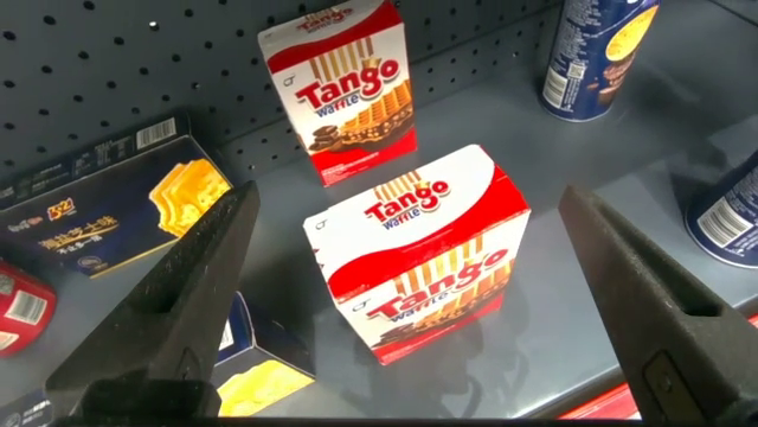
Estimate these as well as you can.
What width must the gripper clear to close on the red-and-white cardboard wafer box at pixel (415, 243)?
approximately 9.6 cm
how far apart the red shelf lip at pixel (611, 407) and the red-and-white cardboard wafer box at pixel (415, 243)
approximately 19.3 cm
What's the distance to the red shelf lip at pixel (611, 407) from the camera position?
approximately 25.3 cm
